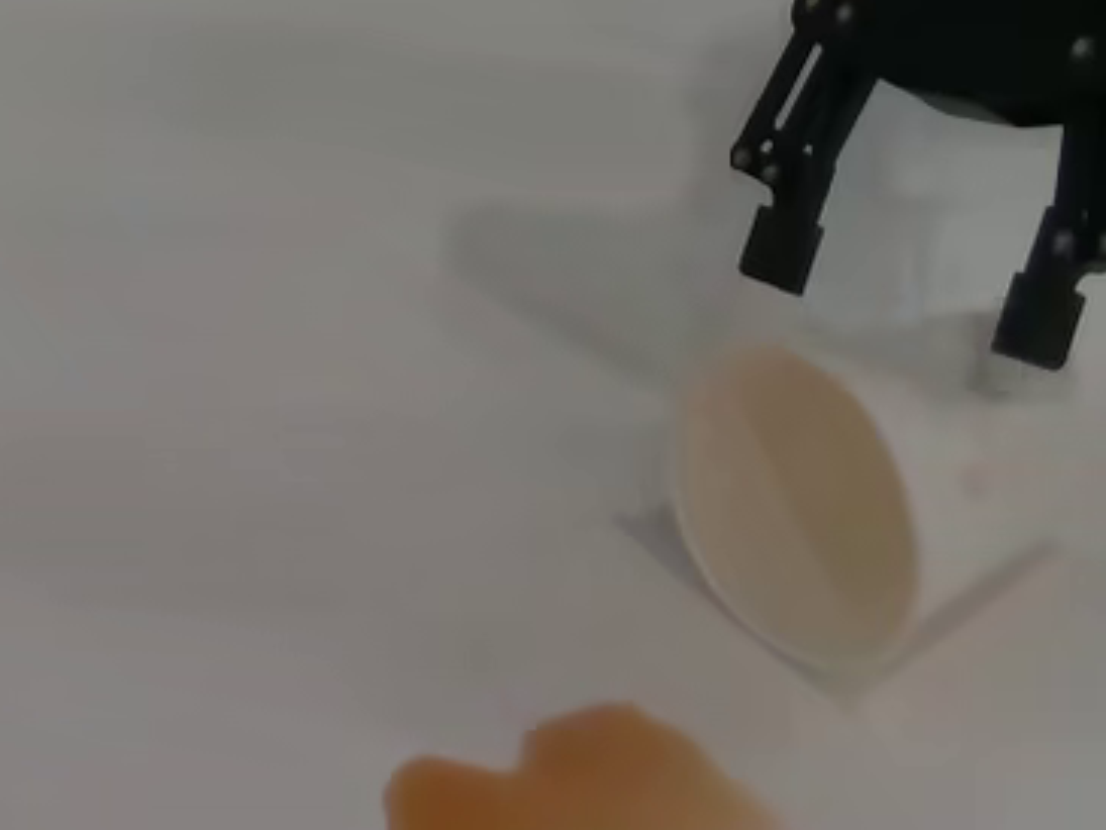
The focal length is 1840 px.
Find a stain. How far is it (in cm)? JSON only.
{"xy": [607, 792], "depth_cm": 38.7}
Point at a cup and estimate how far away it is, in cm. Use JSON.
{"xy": [871, 480], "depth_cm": 41.5}
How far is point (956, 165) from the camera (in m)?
0.621
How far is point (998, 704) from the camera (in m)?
0.409
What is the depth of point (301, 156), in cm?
62.7
